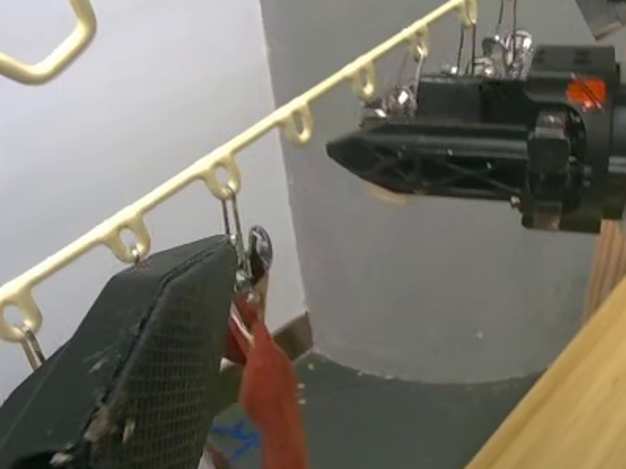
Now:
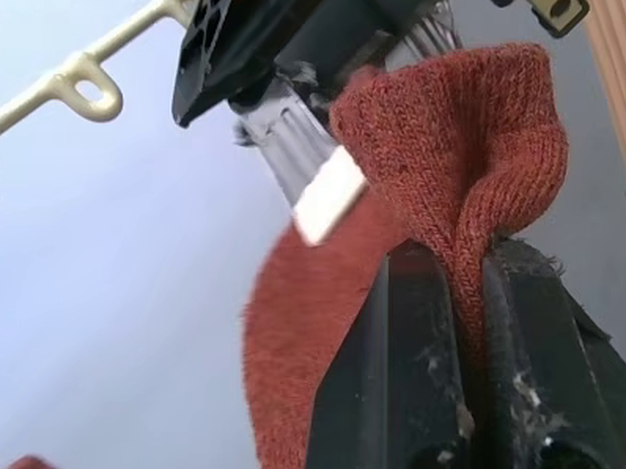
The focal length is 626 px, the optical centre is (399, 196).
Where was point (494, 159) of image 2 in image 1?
moved
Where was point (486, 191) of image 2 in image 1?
moved
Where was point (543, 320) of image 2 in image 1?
on the gripper
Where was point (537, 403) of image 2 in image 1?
on the gripper
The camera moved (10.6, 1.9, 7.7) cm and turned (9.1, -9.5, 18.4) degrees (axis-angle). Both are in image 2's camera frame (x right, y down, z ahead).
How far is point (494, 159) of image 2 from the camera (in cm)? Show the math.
Match in image 1: it moved, so can't triangulate
Estimated depth ~ 9.5 cm
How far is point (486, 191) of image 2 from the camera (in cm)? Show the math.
Match in image 1: it moved, so can't triangulate
Estimated depth ~ 9.0 cm
